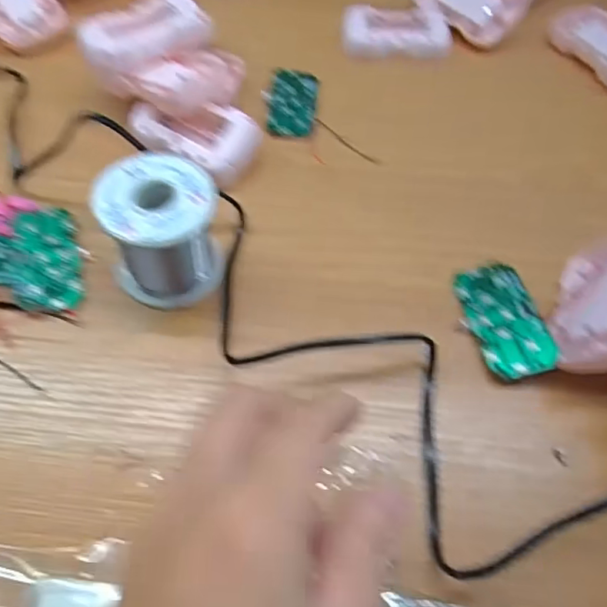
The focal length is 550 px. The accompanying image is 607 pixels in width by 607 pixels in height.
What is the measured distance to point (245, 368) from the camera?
0.279m

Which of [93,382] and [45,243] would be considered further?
[45,243]

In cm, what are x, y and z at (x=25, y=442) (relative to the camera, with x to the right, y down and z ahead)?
(-14.3, 7.2, 27.6)

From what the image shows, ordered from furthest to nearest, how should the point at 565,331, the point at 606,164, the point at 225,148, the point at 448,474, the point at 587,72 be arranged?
the point at 587,72 > the point at 606,164 > the point at 225,148 > the point at 565,331 > the point at 448,474

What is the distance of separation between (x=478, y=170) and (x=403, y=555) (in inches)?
10.49

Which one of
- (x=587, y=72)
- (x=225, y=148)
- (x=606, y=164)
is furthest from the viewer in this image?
(x=587, y=72)

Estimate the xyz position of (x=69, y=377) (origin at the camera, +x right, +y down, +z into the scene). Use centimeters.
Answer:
(-12.9, 4.1, 29.5)

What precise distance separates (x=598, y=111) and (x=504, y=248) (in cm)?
16.7

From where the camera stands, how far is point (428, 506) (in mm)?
272

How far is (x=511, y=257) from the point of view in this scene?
0.353 meters

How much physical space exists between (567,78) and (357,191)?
210 millimetres

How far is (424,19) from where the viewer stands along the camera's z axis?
17.92 inches

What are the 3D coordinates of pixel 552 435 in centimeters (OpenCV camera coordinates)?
(13.2, 7.0, 29.6)

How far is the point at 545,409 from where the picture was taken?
302 millimetres

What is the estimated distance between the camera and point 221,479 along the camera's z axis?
0.132 meters

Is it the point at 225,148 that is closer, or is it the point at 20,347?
the point at 20,347

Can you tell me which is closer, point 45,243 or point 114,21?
point 45,243

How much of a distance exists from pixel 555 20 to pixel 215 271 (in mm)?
373

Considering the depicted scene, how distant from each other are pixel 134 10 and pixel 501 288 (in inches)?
12.37

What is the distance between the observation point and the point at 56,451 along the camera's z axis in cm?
27.5

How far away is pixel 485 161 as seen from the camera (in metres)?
0.402

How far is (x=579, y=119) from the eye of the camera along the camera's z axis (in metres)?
0.428

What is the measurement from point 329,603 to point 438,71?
0.413 meters
